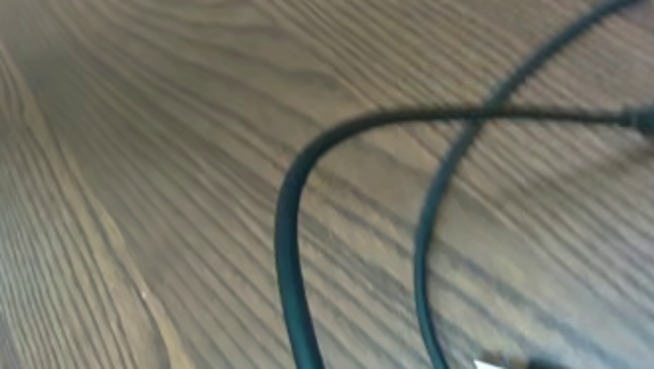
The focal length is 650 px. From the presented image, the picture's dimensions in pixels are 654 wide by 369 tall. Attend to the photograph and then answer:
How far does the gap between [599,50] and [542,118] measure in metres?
0.032

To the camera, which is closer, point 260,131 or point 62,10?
point 260,131

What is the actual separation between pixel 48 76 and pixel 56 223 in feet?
0.346

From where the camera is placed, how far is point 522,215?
0.734 feet

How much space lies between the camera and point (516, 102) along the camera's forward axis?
24.4 centimetres

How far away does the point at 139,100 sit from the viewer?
32.7 cm

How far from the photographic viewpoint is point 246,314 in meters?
0.246

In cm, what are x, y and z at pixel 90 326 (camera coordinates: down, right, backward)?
(6.3, -10.5, -27.2)

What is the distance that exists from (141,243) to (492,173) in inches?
6.01

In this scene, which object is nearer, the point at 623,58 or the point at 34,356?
the point at 623,58

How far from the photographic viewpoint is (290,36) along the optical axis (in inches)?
12.00

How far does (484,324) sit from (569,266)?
1.26 inches

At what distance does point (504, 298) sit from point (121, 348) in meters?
0.155

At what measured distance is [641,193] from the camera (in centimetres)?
21.2

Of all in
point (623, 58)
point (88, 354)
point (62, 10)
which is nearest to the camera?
point (623, 58)

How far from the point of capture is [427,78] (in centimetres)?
26.4

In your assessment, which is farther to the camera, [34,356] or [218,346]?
[34,356]

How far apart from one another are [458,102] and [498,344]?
9.4 centimetres

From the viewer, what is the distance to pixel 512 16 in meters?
0.262

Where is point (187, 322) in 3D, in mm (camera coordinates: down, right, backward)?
(56, -57, -254)

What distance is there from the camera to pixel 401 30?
0.920ft

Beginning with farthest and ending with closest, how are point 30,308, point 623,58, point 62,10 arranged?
point 62,10
point 30,308
point 623,58

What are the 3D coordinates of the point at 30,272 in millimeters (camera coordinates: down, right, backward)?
(43, -146, -302)
